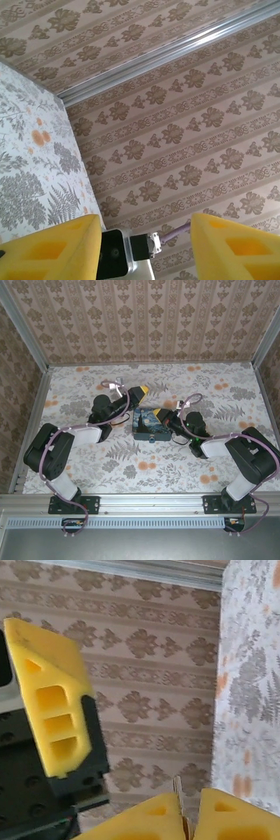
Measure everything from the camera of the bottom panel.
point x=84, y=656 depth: 29.8 in
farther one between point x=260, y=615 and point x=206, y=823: point x=260, y=615
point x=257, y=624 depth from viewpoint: 18.7 in
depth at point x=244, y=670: 20.2 in
